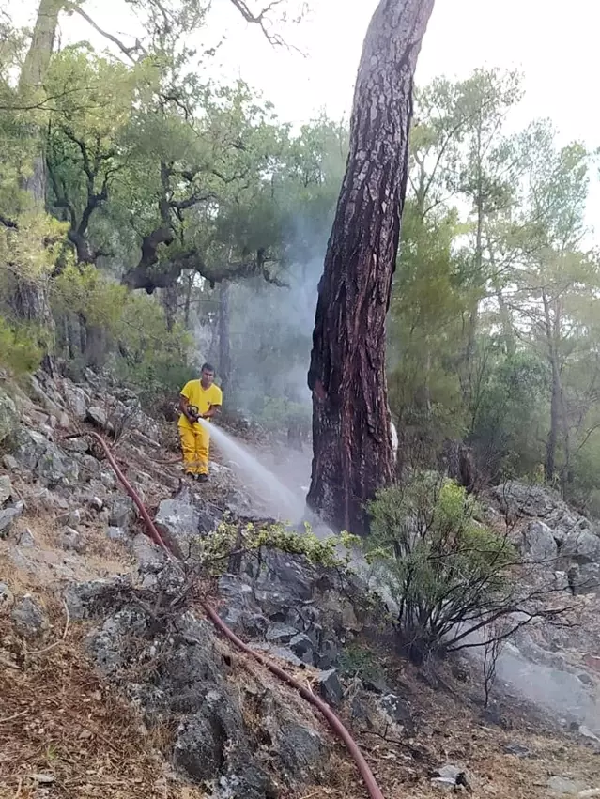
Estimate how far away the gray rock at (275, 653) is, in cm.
350.2
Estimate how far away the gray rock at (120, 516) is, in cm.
484.8
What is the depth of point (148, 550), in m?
4.328
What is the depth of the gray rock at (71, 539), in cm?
396.7
